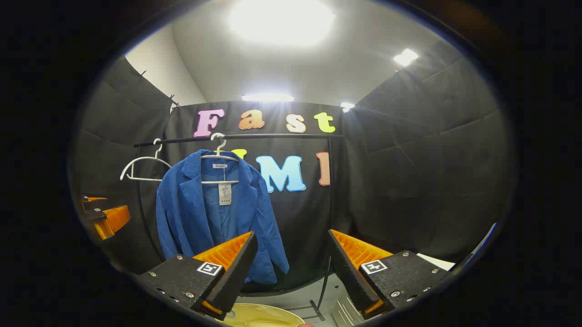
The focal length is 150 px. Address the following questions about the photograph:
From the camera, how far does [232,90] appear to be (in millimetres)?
2230

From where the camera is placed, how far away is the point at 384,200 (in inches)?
28.94

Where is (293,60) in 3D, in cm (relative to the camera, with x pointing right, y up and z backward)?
(2.3, 188.4, -169.6)

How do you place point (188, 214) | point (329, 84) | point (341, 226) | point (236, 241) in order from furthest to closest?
point (329, 84), point (341, 226), point (188, 214), point (236, 241)

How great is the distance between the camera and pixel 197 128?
1021 mm

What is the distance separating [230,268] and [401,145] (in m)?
0.907

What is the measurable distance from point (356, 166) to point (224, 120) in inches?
45.79

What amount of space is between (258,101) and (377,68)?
228.7 centimetres

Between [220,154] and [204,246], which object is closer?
[204,246]

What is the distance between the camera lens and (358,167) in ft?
3.300

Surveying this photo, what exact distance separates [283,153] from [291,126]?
294 mm

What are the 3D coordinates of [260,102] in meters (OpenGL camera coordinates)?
(-0.295, 0.693, -1.233)

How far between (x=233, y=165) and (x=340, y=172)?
851mm

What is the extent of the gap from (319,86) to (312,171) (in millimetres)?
2274

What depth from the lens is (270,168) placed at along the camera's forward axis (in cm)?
101.2

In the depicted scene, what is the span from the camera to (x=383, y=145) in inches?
31.05

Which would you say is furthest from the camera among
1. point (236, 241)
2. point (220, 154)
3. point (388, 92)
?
point (388, 92)

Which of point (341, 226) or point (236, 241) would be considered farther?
point (341, 226)

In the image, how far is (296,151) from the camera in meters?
1.094

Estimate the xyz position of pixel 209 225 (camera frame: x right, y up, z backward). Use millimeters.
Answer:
(-276, -225, -397)

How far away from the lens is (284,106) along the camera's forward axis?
4.140 ft

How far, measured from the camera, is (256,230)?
0.510 metres

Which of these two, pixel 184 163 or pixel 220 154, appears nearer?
pixel 184 163
